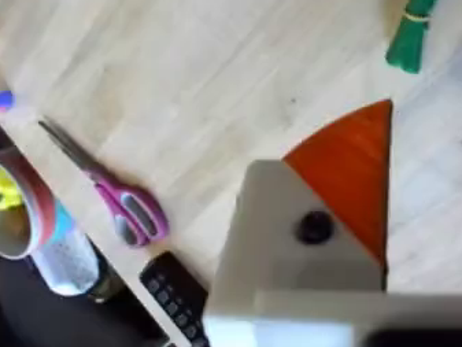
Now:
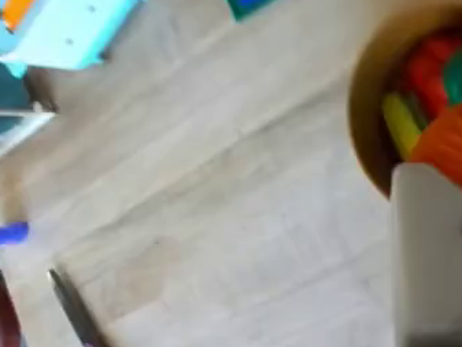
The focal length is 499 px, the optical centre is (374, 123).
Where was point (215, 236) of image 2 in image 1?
[149, 47]
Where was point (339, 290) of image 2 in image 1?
[253, 57]
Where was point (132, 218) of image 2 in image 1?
[83, 56]
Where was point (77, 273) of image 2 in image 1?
[60, 118]
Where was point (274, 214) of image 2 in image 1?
[186, 10]
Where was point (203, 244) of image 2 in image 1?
[142, 58]
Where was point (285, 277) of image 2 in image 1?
[211, 63]
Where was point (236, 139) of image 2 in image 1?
out of view
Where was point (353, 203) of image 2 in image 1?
out of view
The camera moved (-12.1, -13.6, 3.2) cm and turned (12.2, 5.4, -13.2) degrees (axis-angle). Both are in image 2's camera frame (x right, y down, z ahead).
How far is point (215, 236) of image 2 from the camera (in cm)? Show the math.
Same point in image 1: (149, 47)
Lens distortion: small
Without the rotation = (149, 47) rotated by (-12.2, -5.4, 13.2) degrees = (108, 96)
Shift in y = 96 − 236 = -140 px
Pixels from centre = 96 − 123 = -27 px
Depth = (focal length × move down − pixels from centre × move ahead) ÷ shift = (499 × (-13.6) − (-27) × 3.2) ÷ (-140) = (-6786.4 − (-86.4)) ÷ (-140) = -6700 ÷ (-140) = 47.9 cm
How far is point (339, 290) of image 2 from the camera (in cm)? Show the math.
Same point in image 1: (253, 57)
Lens distortion: small
Without the rotation = (253, 57) rotated by (-12.2, -5.4, 13.2) degrees = (210, 131)
Shift in y = 131 − 290 = -159 px
Pixels from centre = 131 − 123 = 8 px
Depth = (focal length × move down − pixels from centre × move ahead) ÷ shift = (499 × (-13.6) − 8 × 3.2) ÷ (-159) = (-6786.4 − 25.6) ÷ (-159) = -6812 ÷ (-159) = 42.8 cm
